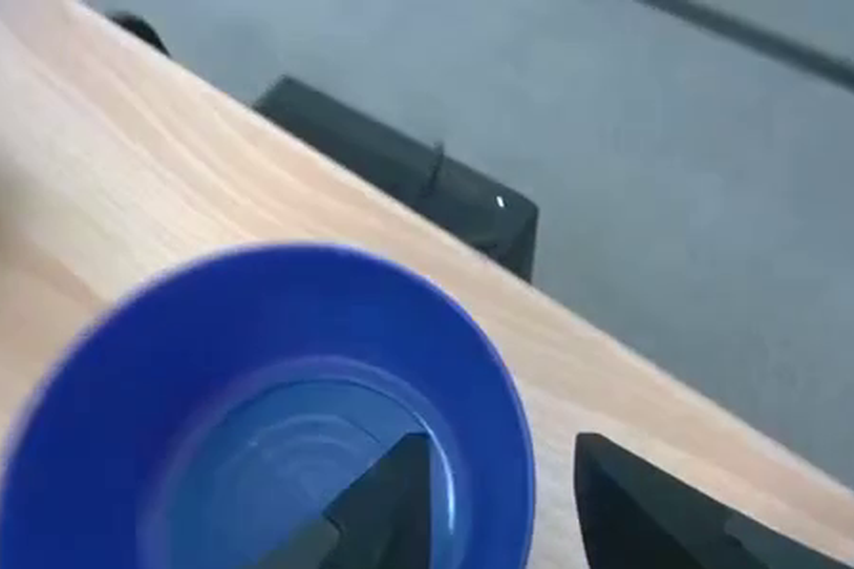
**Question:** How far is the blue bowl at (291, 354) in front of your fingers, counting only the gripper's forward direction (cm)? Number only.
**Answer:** 7.3

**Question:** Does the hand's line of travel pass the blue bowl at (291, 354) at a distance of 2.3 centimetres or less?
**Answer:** Nope

